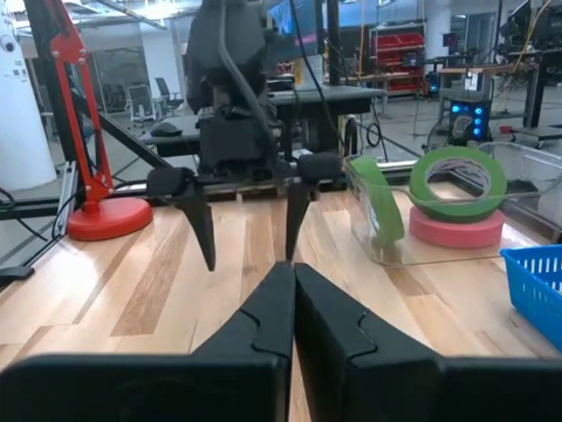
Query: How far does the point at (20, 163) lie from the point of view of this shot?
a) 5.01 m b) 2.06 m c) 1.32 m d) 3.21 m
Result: d) 3.21 m
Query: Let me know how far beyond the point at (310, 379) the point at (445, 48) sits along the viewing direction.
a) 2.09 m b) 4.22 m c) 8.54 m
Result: b) 4.22 m
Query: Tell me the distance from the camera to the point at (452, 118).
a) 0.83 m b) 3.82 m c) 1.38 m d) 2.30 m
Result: b) 3.82 m
